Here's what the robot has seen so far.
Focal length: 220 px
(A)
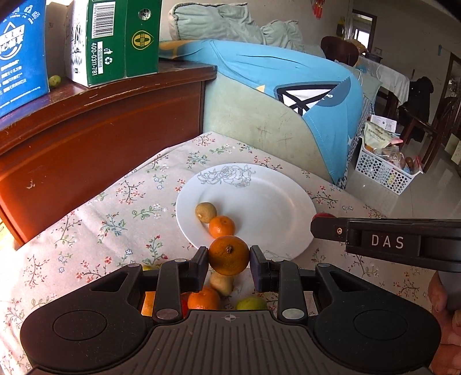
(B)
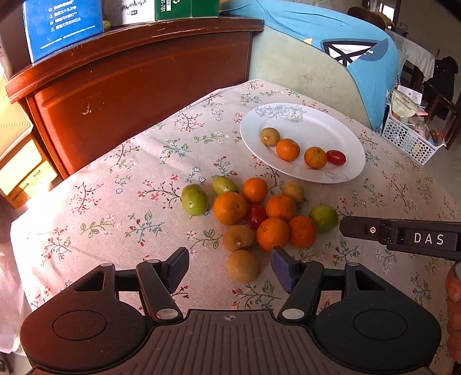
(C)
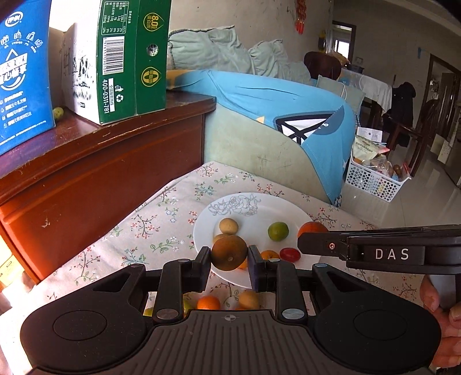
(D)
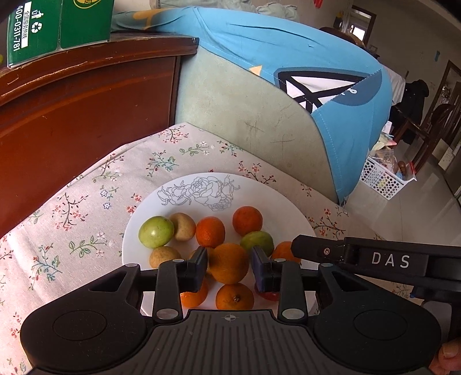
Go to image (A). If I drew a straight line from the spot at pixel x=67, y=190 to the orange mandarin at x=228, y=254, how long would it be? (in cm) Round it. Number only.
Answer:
29
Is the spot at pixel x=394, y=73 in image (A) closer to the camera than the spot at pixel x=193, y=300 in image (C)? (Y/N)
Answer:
N
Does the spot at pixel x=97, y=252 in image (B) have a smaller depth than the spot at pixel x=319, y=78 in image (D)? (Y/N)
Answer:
Y
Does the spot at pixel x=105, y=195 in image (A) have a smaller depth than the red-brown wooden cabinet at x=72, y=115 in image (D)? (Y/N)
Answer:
N
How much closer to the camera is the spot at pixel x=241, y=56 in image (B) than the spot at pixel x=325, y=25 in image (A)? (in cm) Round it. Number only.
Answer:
117
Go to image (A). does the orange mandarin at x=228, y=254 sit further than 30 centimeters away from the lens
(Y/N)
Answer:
N
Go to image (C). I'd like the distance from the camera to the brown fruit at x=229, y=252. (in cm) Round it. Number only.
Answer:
14
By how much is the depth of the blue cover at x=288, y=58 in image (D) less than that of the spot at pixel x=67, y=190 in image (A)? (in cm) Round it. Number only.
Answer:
4
